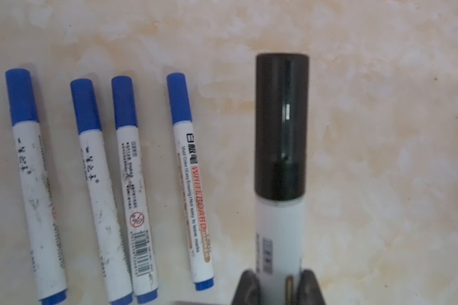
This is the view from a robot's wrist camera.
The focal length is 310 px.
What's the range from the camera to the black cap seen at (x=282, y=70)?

Its depth is about 73 mm.

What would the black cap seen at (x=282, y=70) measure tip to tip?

It measures roughly 34 mm.

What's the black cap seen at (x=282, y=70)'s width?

The black cap seen at (x=282, y=70): about 12 mm.

